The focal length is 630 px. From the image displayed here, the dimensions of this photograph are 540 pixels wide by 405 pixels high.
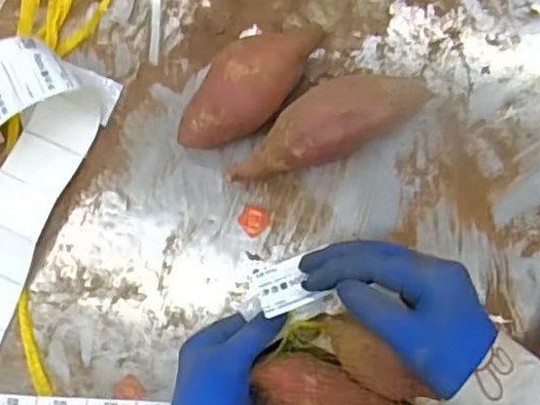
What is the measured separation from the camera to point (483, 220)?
516 millimetres

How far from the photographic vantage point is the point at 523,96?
51.9cm

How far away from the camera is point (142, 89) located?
561 millimetres

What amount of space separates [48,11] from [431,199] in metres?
0.371

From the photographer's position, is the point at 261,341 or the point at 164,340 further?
the point at 164,340

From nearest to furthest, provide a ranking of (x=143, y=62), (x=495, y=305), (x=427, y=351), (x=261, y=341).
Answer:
1. (x=427, y=351)
2. (x=261, y=341)
3. (x=495, y=305)
4. (x=143, y=62)

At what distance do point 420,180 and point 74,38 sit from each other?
326mm

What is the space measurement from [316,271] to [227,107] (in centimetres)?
16.0

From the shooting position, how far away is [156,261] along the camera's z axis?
542 mm

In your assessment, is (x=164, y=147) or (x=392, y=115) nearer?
(x=392, y=115)

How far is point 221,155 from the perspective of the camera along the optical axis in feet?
1.774

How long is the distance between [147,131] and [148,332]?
0.561ft

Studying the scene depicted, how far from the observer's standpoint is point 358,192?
528 mm

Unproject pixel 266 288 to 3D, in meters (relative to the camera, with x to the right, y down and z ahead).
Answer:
(-0.002, 0.060, 0.444)

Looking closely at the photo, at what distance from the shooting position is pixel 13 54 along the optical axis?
501mm

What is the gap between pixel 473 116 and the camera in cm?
52.2

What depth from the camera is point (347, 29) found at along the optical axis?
0.539 metres

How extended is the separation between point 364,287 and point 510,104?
0.759ft

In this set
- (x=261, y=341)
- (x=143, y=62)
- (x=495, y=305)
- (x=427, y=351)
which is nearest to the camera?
(x=427, y=351)

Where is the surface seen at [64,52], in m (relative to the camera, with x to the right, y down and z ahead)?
(-0.182, -0.133, 0.564)

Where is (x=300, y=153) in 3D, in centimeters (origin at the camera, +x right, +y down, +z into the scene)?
(2.4, -3.9, 49.7)

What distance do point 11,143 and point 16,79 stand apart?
78 millimetres

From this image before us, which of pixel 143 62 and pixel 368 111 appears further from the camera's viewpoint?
pixel 143 62
